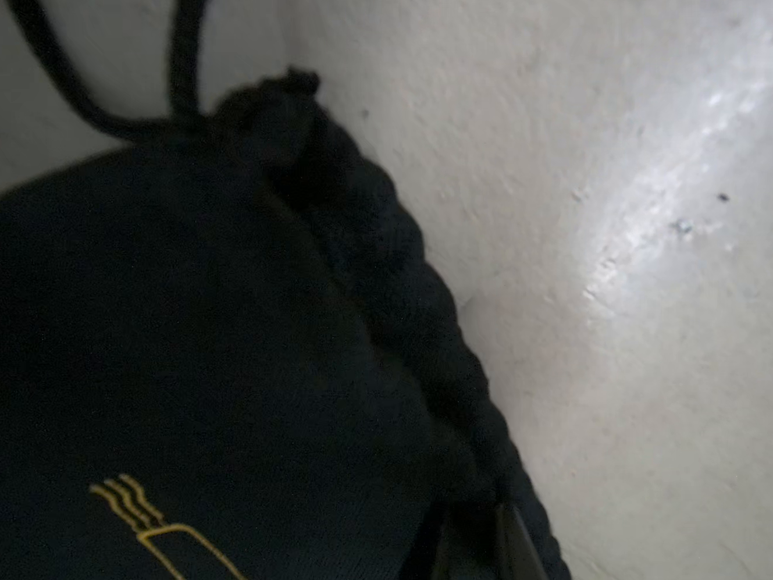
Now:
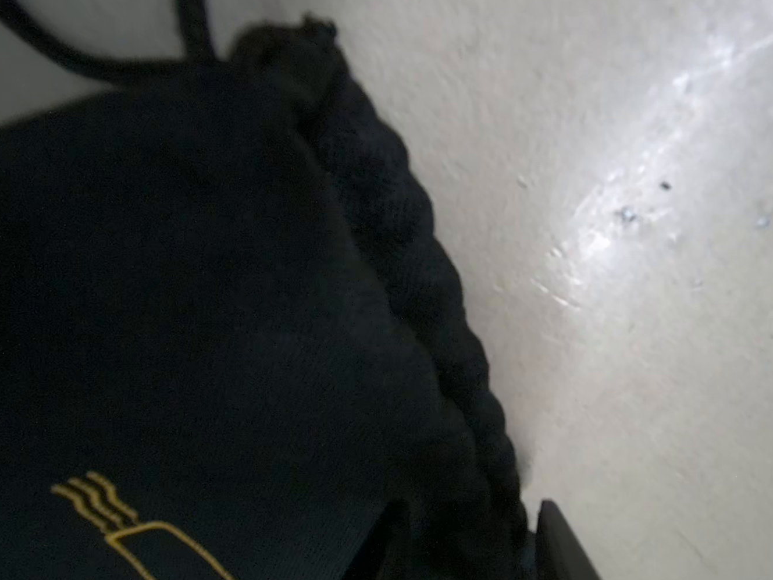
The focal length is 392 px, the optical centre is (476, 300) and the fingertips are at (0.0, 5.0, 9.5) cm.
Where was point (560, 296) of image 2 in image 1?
[610, 307]
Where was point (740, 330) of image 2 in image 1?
out of view
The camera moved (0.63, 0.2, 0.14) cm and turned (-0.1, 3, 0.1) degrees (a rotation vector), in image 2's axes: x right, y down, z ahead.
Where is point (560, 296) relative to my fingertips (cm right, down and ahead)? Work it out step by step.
In image 1: (610, 307)
Lens distortion: small
With the camera's turn undone = (610, 307) rotated by (0.1, -3, -0.1) degrees = (587, 306)
Parallax in x = 587 - 560 = 27 px
Pixels from centre = 587 - 476 = 111 px
Depth = (focal length * move right - pixels from centre * move ahead) / parallax = (392 * 0.63 - 111 * 0.14) / 27 = (246.96 - 15.54) / 27 = 231.42 / 27 = 8.6 cm
Right of the camera = (x - centre x) * depth / focal length = (560 - 476) * 8.6 / 392 = 1.8 cm
Down from the camera = (y - centre y) * depth / focal length = (296 - 300) * 8.6 / 392 = -0.1 cm
Offset = (right, down, depth) - fingertips = (1.8, -0.1, 8.6) - (0.0, 5.0, 9.5) = (1.8, -5.1, -0.9) cm
If I closed now, would that point be between the fingertips? no
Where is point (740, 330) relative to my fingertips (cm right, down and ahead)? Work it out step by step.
In image 1: out of view, so can't triangulate
Depth by eye: about 8.7 cm
Right of the camera = (x - centre x) * depth / focal length = (740 - 476) * 8.7 / 392 = 5.9 cm
Down from the camera = (y - centre y) * depth / focal length = (330 - 300) * 8.7 / 392 = 0.7 cm
Offset = (right, down, depth) - fingertips = (5.9, 0.7, 8.7) - (0.0, 5.0, 9.5) = (5.9, -4.3, -0.8) cm
If I closed now, would that point be between the fingertips? no
